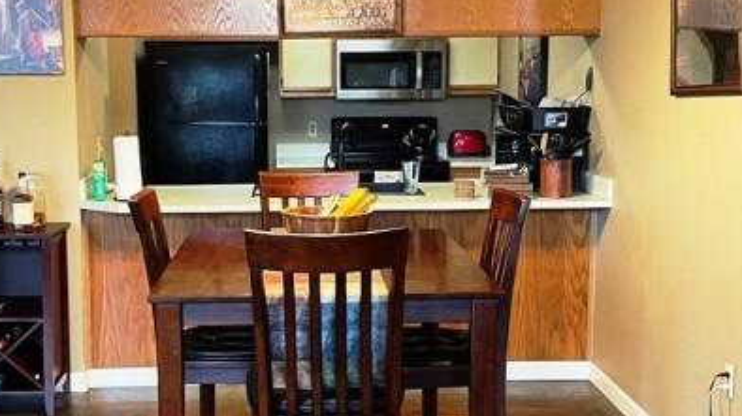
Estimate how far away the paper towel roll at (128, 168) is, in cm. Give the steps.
Edge pixels: (125, 134), (128, 201)
Physical size ~ 30.6 cm
Apparent size = sqrt((128 - 125)**2 + (201 - 134)**2) = 67 px
Focal length ~ 950 px
Depth = focal length * physical size / apparent size = 950 * 30.6 / 67 = 433.9 cm
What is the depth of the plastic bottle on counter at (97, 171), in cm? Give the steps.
Edge pixels: (98, 140), (97, 201)
Physical size ~ 28.1 cm
Apparent size = sqrt((98 - 97)**2 + (201 - 140)**2) = 61 px
Depth = focal length * physical size / apparent size = 950 * 28.1 / 61 = 437.6 cm
